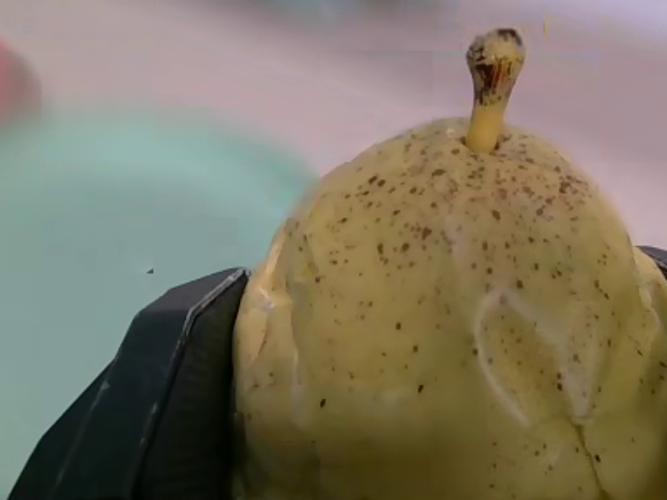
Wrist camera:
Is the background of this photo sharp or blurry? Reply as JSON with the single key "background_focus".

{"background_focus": "blurry"}

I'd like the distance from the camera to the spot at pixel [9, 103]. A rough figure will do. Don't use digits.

Thirty-four centimetres

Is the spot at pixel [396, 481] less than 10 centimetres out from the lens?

Yes

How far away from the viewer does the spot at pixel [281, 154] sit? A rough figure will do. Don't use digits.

Twenty-nine centimetres

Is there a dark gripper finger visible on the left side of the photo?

Yes, a dark gripper finger is visible on the left side.

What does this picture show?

A yellowish, brown-speckled pear with a short stem is held close to the camera between dark gripper fingers, with a blurry pale green round shape and a pinkish-white surface behind it.

